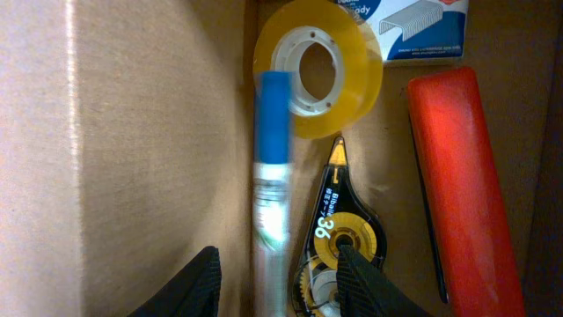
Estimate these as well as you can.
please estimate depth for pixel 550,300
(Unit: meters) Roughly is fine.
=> Approximately 0.12 m.
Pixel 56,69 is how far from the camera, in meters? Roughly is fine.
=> That's 0.06 m.
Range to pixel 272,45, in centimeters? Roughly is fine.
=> Close to 13 cm.
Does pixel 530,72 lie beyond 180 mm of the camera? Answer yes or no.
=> No.
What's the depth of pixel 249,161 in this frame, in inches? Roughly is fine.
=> Close to 6 in.
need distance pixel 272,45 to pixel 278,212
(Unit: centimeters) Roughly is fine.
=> Looks like 7 cm.
